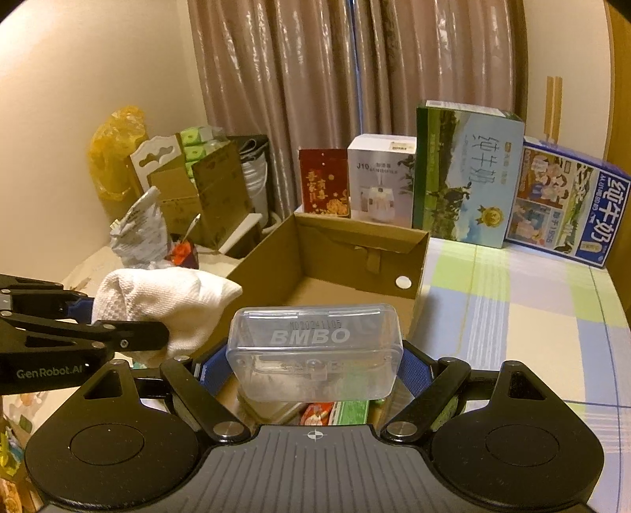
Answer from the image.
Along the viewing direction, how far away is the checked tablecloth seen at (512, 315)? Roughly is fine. About 39cm.
